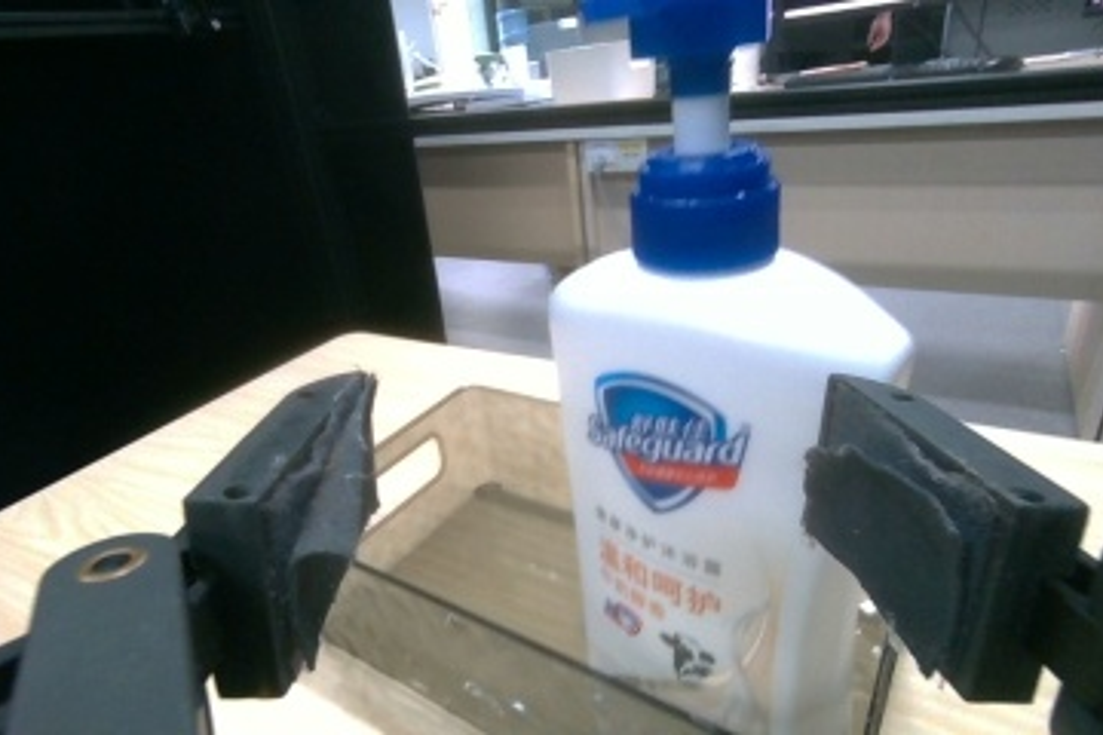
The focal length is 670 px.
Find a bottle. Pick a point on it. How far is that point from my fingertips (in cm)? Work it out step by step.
Where the fingertips would meet: pixel (585, 406), depth ≈ 11.2 cm
Bottle: pixel (706, 326), depth ≈ 15.4 cm
Forward = object depth − fingertip depth = 15.4 − 11.2 = 4.2 cm
Right of the fingertips ≈ 3.1 cm
Down from the fingertips ≈ -1.6 cm
Straight-line distance = √(forward² + right² + down²) = √(4.2² + 3.1² + (-1.6)²) = 5.5 cm
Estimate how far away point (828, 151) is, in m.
1.441
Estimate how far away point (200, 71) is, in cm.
132.9
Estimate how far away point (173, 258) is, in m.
1.349
